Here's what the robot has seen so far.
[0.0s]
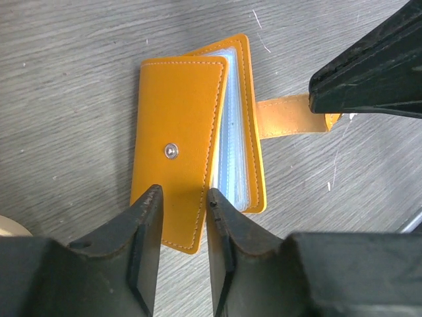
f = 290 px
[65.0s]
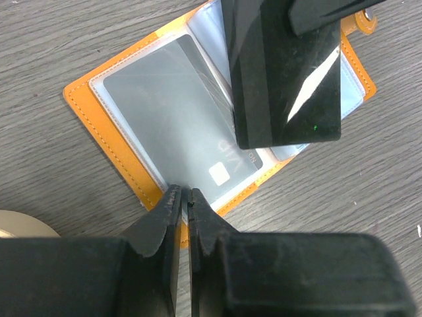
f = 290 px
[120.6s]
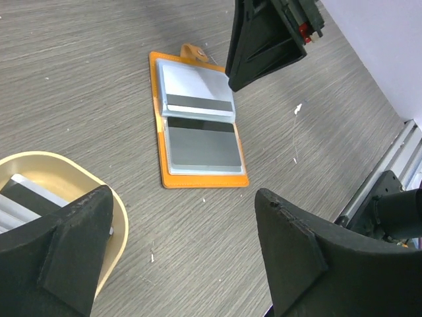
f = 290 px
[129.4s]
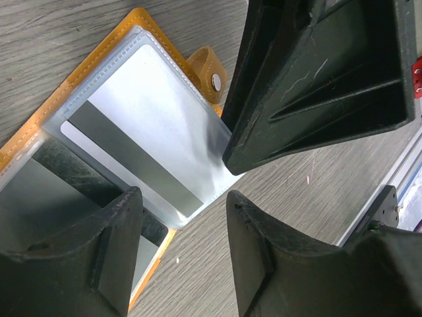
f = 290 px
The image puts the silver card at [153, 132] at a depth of 13.6 centimetres.
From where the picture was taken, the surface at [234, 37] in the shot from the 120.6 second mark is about 29.6 centimetres away.
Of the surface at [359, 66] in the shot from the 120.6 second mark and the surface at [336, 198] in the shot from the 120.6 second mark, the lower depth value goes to the surface at [336, 198] in the shot from the 120.6 second mark.
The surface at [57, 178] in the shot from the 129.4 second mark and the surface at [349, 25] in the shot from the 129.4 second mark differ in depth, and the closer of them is the surface at [349, 25] in the shot from the 129.4 second mark.
